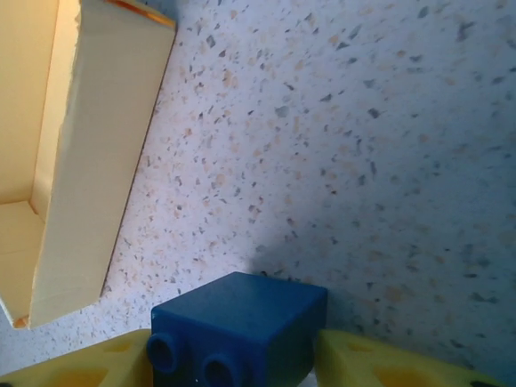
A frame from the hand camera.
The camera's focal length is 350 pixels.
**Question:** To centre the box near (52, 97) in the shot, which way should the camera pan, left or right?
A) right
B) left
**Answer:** B

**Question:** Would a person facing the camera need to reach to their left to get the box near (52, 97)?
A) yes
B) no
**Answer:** B

